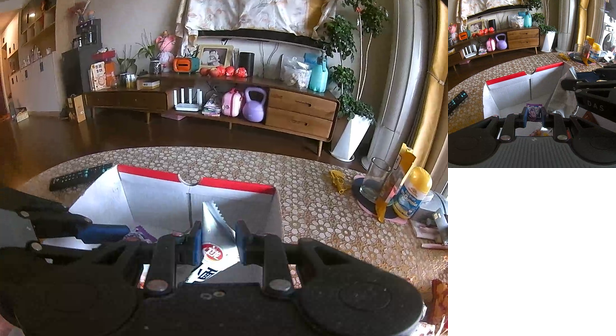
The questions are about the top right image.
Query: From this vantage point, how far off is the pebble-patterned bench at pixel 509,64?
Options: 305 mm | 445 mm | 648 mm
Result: 445 mm
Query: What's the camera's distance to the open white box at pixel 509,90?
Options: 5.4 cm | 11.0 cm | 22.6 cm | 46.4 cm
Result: 22.6 cm
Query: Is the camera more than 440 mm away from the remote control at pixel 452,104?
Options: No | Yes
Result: No
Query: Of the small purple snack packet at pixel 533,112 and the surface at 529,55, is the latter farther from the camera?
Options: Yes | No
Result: Yes
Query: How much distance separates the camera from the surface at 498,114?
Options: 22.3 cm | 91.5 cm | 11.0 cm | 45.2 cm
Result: 22.3 cm
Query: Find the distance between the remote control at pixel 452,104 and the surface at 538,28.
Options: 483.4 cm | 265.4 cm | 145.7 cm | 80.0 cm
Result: 145.7 cm
